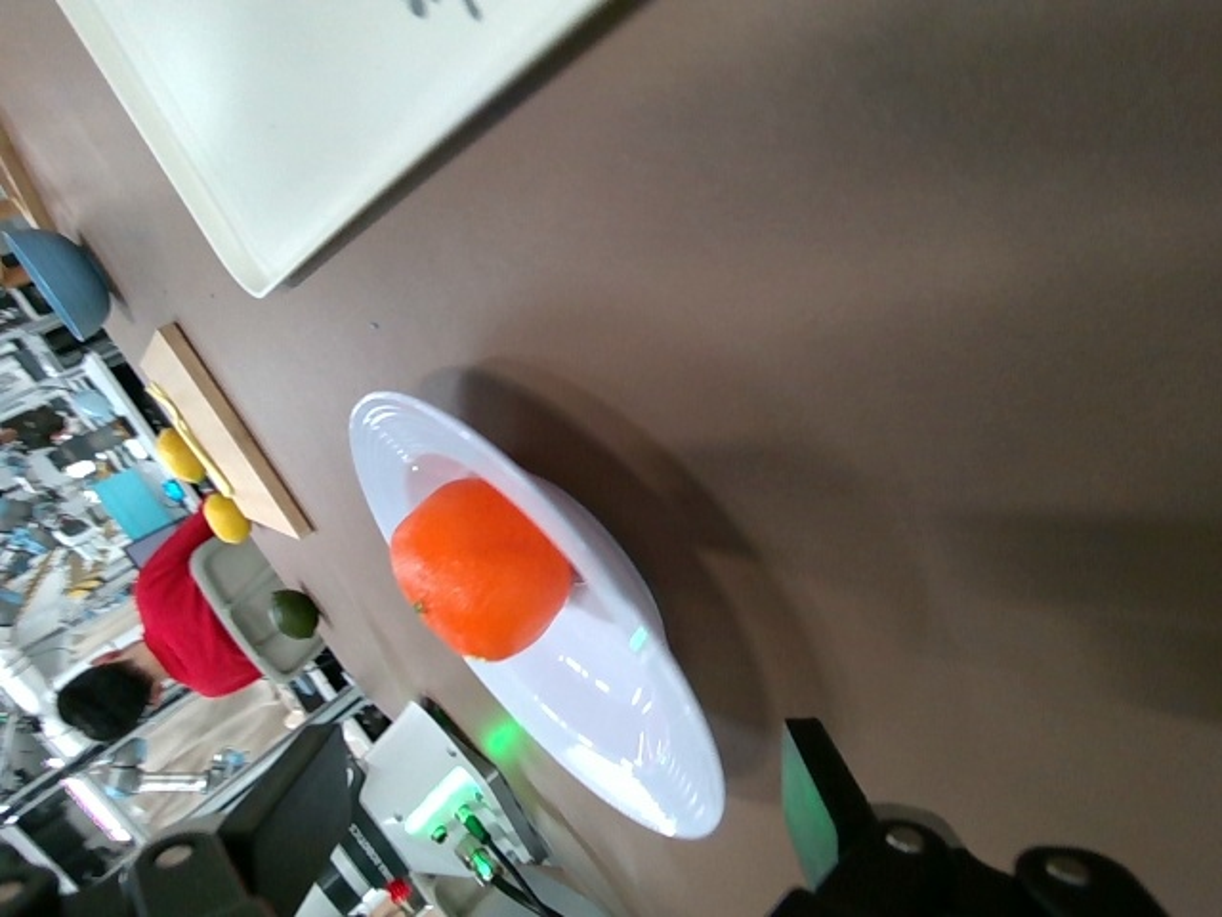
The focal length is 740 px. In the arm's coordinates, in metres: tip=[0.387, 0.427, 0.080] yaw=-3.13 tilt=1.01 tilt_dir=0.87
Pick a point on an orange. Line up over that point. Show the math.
Orange: at (482, 574)
Going straight down, the gripper lands at: (780, 531)
Gap right in the image ≈ -0.085 m
Gap up in the image ≈ -0.059 m
Image right, in the arm's axes = (cos(yaw), sin(yaw)) = (cos(-3.13), sin(-3.13)) = (-1.000, -0.012)
Image up, in the arm's axes = (-sin(yaw), cos(yaw)) = (0.012, -1.000)
Move = gap right · image right + gap up · image up = -0.085 · (-1.000, -0.012) + (-0.059) · (0.012, -1.000) = (0.084, 0.060) m
New position = tip + move = (0.387, 0.427) + (0.084, 0.060) = (0.471, 0.487) m
Length of the move = √(0.084² + 0.060²) = 0.103 m
Lined up already (within 0.02 m)? 0.103 ≥ 0.02, so no
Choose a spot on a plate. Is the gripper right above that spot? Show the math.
Plate: at (600, 692)
Going straight down, the gripper lands at: (780, 531)
Gap right in the image ≈ -0.062 m
Gap up in the image ≈ -0.166 m
Image right, in the arm's axes = (cos(yaw), sin(yaw)) = (cos(-3.13), sin(-3.13)) = (-1.000, -0.012)
Image up, in the arm's axes = (-sin(yaw), cos(yaw)) = (0.012, -1.000)
Move = gap right · image right + gap up · image up = -0.062 · (-1.000, -0.012) + (-0.166) · (0.012, -1.000) = (0.060, 0.167) m
New position = tip + move = (0.387, 0.427) + (0.060, 0.167) = (0.447, 0.594) m
Length of the move = √(0.060² + 0.167²) = 0.177 m
Lined up (within 0.02 m)? 0.177 ≥ 0.02, so no
